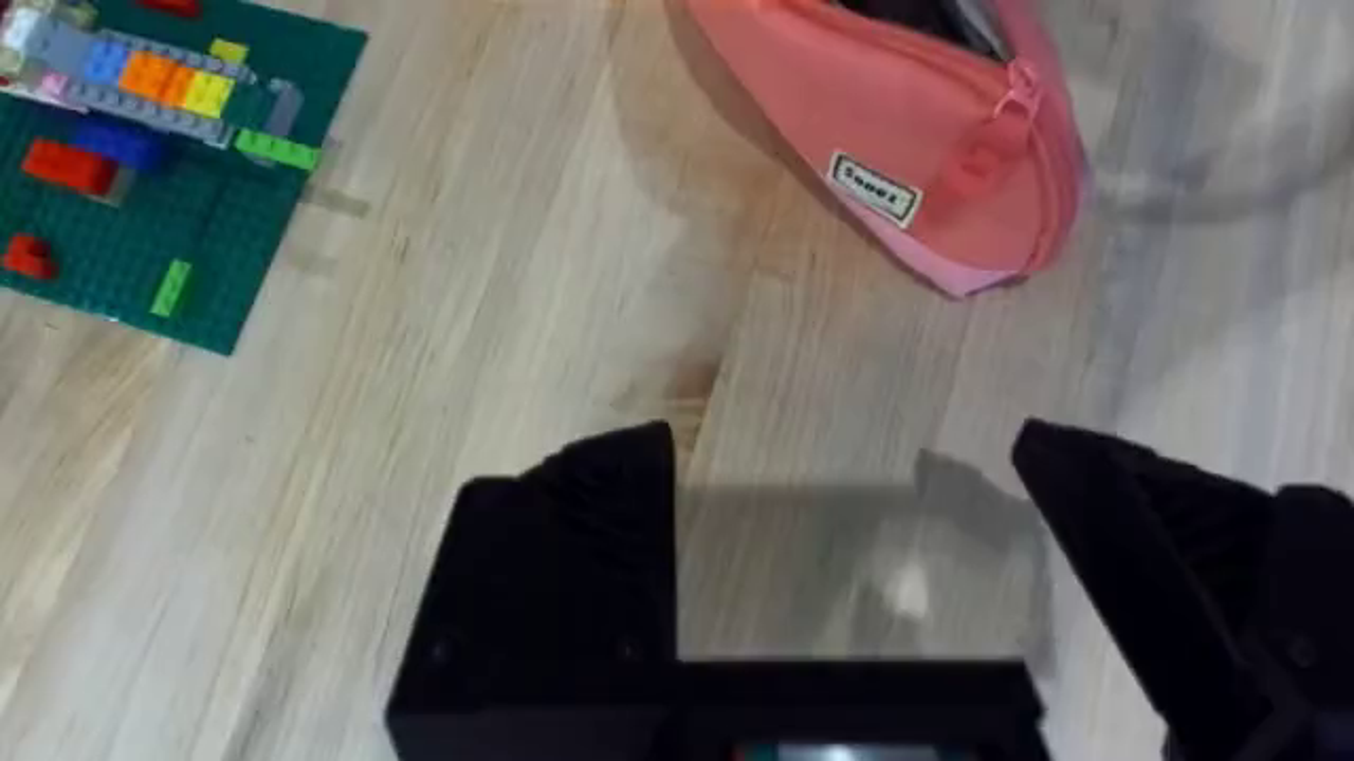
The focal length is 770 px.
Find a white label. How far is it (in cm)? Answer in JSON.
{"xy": [895, 199], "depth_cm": 28.8}
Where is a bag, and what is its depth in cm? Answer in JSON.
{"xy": [910, 87], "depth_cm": 25.3}
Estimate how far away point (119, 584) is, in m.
0.312
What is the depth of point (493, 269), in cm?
33.0
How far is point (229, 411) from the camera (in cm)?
32.4
